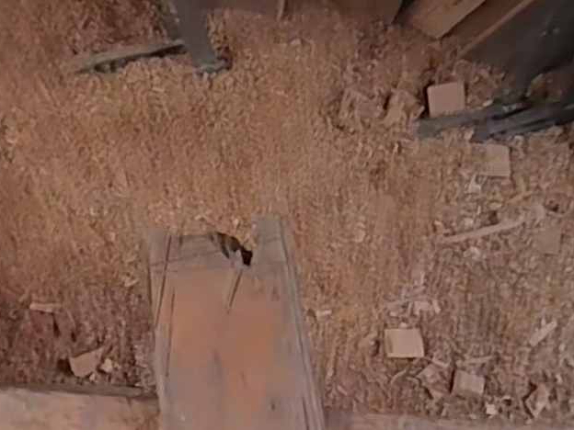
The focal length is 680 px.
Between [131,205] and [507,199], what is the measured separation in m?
0.487

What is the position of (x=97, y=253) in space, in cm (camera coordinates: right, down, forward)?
(-23.2, 4.7, 82.5)

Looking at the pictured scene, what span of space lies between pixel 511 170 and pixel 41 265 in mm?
609

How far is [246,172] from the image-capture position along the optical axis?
2.815 feet

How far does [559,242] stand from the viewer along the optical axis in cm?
89.2

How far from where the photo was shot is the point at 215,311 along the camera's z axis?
570 mm

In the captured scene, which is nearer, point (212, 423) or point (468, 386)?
point (212, 423)

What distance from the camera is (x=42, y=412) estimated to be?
0.573 meters

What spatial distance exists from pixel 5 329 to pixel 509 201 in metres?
0.648

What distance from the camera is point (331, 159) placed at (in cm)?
85.9

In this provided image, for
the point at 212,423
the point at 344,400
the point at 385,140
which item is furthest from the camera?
the point at 385,140

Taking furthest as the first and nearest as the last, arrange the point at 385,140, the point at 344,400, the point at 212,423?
the point at 385,140, the point at 344,400, the point at 212,423

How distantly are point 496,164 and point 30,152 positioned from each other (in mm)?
589

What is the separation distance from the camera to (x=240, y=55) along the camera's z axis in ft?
2.764

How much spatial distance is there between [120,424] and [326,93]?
1.556 ft

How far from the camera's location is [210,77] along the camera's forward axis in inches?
32.97

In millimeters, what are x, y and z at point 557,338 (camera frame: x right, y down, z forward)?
(346, 158, 866)

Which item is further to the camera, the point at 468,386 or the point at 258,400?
the point at 468,386

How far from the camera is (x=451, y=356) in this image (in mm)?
830

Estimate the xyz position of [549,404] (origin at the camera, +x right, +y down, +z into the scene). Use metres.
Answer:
(0.327, 0.236, 0.845)

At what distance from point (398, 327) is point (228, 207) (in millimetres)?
260

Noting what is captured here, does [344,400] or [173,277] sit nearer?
[173,277]

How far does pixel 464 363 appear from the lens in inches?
32.80
